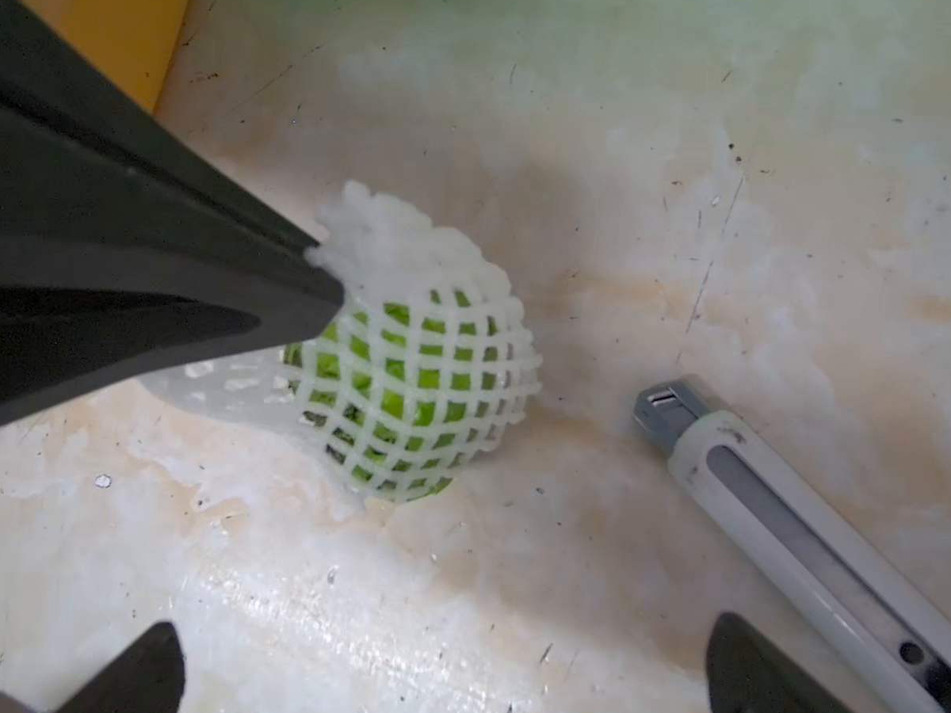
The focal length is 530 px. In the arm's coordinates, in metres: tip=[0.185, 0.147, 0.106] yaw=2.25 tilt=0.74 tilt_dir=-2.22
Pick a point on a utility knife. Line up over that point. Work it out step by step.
Utility knife: pixel (762, 497)
Going straight down, the gripper lands at: (494, 581)
Gap right in the image ≈ 0.085 m
Gap up in the image ≈ 0.028 m
Image right, in the arm's axes = (cos(yaw), sin(yaw)) = (cos(2.25), sin(2.25)) = (-0.628, 0.778)
Image up, in the arm's axes = (-sin(yaw), cos(yaw)) = (-0.778, -0.628)
Move = gap right × image right + gap up × image up = 0.085 × (-0.628, 0.778) + 0.028 × (-0.778, -0.628) = (-0.075, 0.049) m
New position = tip + move = (0.185, 0.147) + (-0.075, 0.049) = (0.110, 0.196) m
Distance to move = √((-0.075)² + 0.049²) = 0.090 m
Already lined up (within 0.02 m)? 0.090 ≥ 0.02, so no
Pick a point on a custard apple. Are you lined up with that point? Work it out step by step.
Custard apple: pixel (391, 314)
Going straight down, the gripper lands at: (494, 581)
Gap right in the image ≈ -0.015 m
Gap up in the image ≈ 0.065 m
Image right, in the arm's axes = (cos(yaw), sin(yaw)) = (cos(2.25), sin(2.25)) = (-0.628, 0.778)
Image up, in the arm's axes = (-sin(yaw), cos(yaw)) = (-0.778, -0.628)
Move = gap right × image right + gap up × image up = -0.015 × (-0.628, 0.778) + 0.065 × (-0.778, -0.628) = (-0.041, -0.052) m
New position = tip + move = (0.185, 0.147) + (-0.041, -0.052) = (0.144, 0.095) m
Distance to move = √((-0.041)² + (-0.052)²) = 0.066 m
Lined up (within 0.02 m)? 0.066 ≥ 0.02, so no
